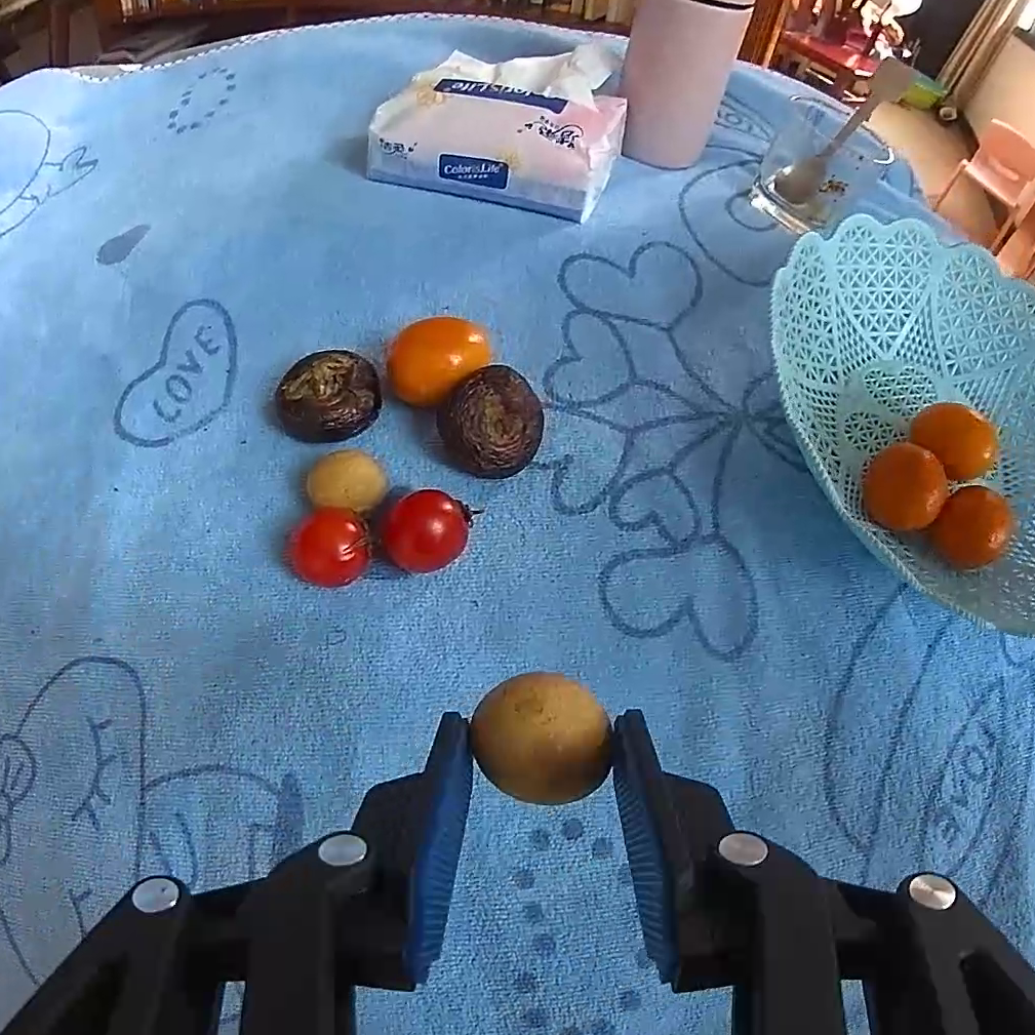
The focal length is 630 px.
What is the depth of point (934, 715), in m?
0.222
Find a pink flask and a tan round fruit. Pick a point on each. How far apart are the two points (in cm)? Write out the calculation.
Pink flask: at (689, 46), depth ~ 25.3 cm
Tan round fruit: at (542, 734), depth ~ 10.9 cm
Gap across the image ~ 32.8 cm
Depth gap = 25.3 - 10.9 = 14.4 cm
Straight-line distance = sqrt(gap across the image**2 + depth gap**2) = sqrt(32.8**2 + 14.4**2) = 35.8 cm
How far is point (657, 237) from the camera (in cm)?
29.8
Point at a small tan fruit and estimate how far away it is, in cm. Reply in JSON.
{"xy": [345, 479], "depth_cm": 21.0}
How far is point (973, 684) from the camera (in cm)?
22.9
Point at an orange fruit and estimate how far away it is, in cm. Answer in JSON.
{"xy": [436, 360], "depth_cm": 22.4}
